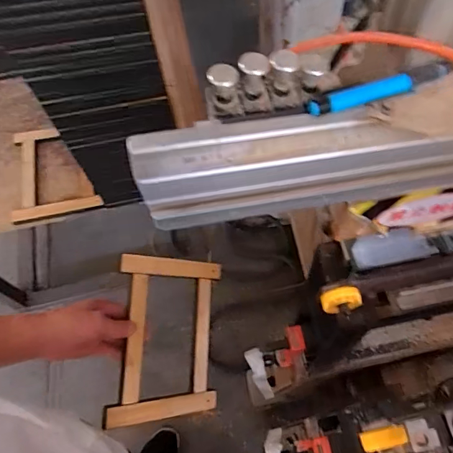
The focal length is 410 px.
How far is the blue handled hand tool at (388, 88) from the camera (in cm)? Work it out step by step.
Opposite edges: (306, 111), (452, 68)
Real span across the line of sight ≈ 11.2 cm
Span in the image = √((452 - 306)² + (111 - 68)²) = 152 px
Distance = focal length × real span / span in the image = 410 × 11.2 / 152 = 30.2 cm
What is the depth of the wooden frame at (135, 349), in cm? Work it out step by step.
Opposite edges: (175, 258), (157, 422)
Real span across the line of sight ≈ 26.0 cm
Span in the image = √((175 - 157)² + (422 - 258)²) = 165 px
Distance = focal length × real span / span in the image = 410 × 26.0 / 165 = 64.6 cm
